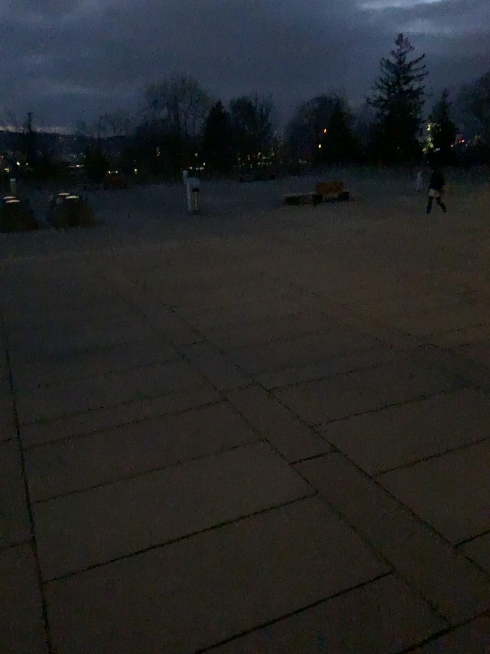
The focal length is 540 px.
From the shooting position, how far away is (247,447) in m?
3.99

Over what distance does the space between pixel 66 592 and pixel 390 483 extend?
79.4 inches

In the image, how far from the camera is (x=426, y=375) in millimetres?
4926

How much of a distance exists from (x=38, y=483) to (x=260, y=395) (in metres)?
1.95

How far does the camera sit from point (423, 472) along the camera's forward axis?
3.59 meters

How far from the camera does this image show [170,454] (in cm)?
391

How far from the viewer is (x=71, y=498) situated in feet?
11.2

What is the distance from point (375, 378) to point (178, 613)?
2.91m

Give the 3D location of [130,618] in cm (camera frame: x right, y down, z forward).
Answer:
(-54, 141, 257)

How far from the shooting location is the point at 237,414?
4.49 metres

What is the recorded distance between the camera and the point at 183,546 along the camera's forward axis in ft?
9.86

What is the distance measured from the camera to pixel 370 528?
3.10 meters

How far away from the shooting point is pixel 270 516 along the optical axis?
323 cm

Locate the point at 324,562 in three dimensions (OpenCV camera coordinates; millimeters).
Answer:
(423, 1275, 2865)

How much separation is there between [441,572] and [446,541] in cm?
24

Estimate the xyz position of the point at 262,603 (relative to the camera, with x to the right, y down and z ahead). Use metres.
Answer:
(0.09, 1.37, 2.63)

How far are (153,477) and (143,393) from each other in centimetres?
136
